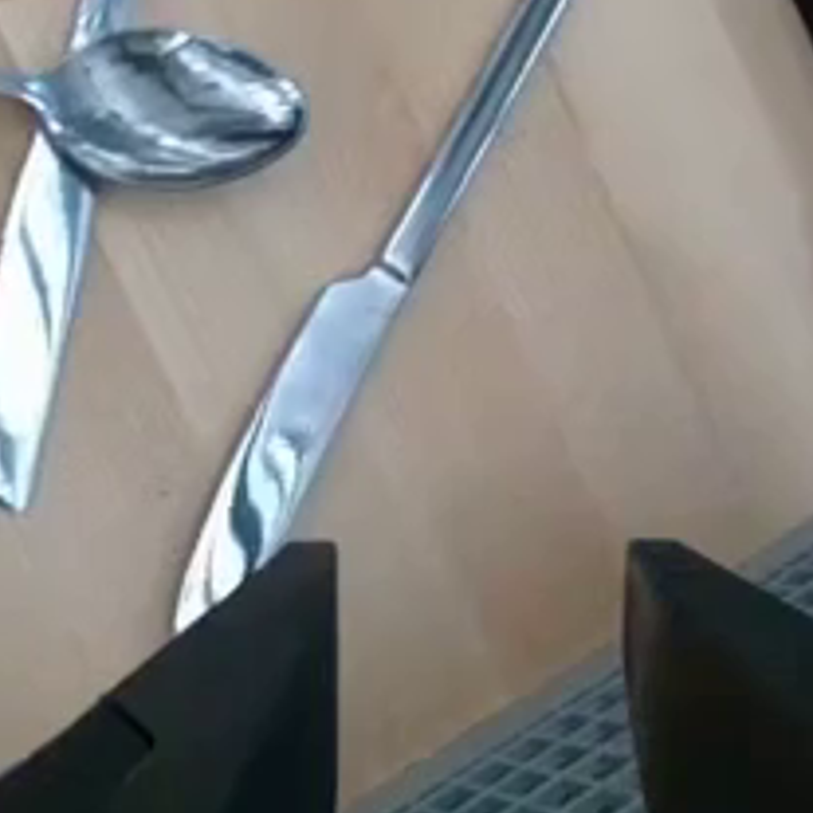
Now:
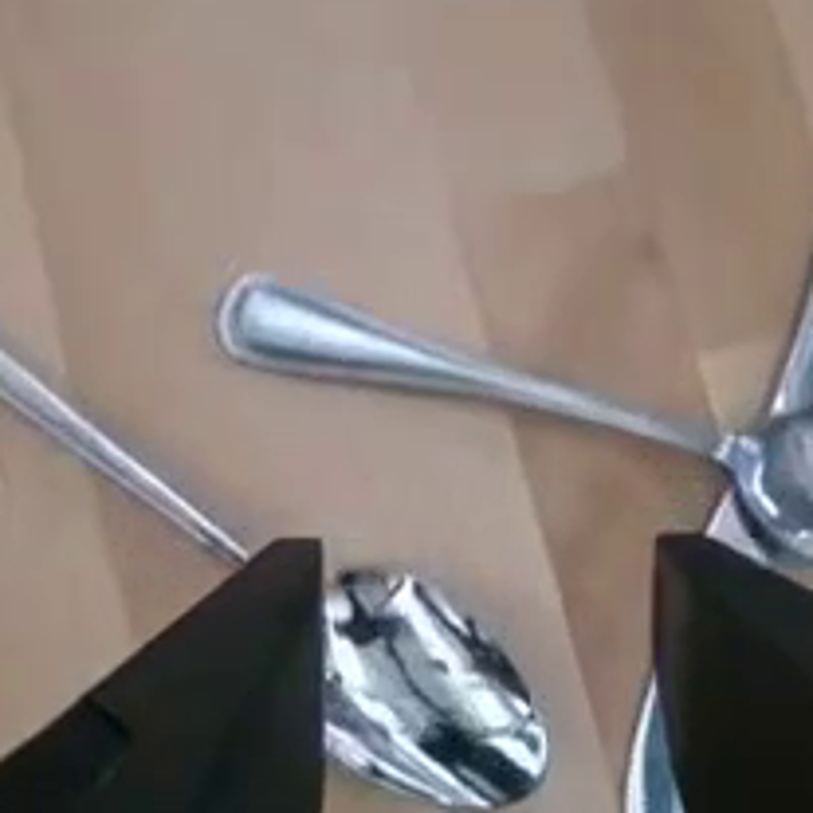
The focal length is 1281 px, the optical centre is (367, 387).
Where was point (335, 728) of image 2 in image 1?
out of view
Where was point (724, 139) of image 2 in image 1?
out of view
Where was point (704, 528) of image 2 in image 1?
[18, 169]
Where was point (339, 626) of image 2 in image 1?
out of view
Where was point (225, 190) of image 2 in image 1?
out of view
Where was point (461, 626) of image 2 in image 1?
out of view
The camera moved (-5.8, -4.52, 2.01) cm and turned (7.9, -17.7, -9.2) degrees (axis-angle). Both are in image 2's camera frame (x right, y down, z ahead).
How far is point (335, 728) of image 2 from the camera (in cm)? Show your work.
Match in image 1: out of view, so can't triangulate
Depth by eye ≈ 25.6 cm
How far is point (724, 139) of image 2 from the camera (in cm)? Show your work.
Match in image 1: out of view, so can't triangulate
Depth by eye ≈ 31.1 cm
